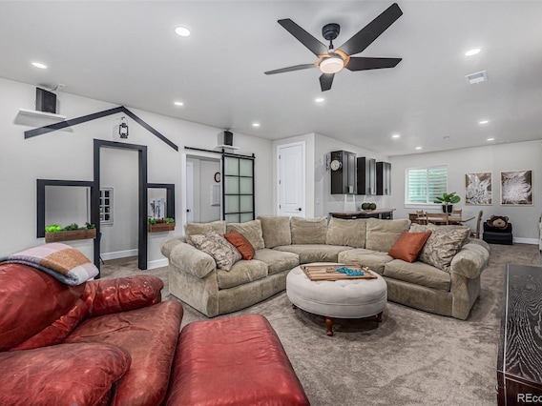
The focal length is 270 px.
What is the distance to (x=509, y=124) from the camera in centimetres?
517

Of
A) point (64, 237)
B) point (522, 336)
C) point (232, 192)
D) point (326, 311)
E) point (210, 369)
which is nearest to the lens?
point (522, 336)

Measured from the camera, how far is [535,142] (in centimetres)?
656

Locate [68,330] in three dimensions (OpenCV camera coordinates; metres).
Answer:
(-1.10, 0.69, 1.48)

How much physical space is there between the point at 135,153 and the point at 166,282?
3278 millimetres

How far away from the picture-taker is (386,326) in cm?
255

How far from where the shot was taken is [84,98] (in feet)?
12.8

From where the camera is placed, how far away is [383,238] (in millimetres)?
3799

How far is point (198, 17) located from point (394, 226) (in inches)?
132

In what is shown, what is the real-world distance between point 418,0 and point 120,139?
13.6 ft

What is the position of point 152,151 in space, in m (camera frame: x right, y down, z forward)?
(-2.03, -0.89, 4.64)

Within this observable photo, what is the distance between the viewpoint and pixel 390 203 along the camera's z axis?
9.16 metres

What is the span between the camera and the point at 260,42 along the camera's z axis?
8.23ft

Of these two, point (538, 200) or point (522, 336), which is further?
point (538, 200)

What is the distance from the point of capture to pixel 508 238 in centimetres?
650

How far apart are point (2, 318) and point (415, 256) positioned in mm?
3443

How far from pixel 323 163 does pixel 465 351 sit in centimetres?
459

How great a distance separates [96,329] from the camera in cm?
153

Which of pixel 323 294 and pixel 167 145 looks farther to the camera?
pixel 167 145

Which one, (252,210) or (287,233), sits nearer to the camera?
(287,233)

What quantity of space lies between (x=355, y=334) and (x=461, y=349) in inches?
32.0

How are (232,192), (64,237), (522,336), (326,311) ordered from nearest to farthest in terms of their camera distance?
1. (522,336)
2. (326,311)
3. (64,237)
4. (232,192)

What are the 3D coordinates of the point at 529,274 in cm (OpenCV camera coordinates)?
(170, 47, 176)
